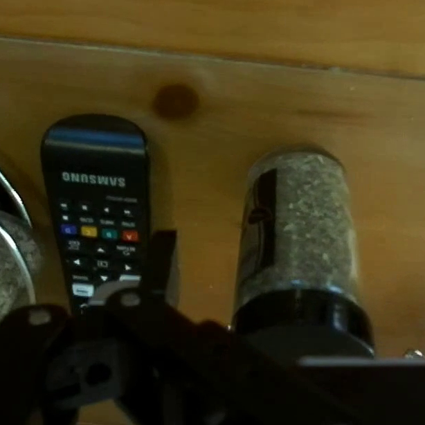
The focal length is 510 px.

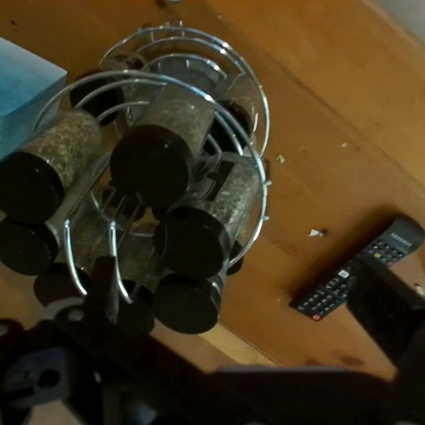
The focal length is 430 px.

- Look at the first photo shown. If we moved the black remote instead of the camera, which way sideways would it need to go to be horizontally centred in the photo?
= right
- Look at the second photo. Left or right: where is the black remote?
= right
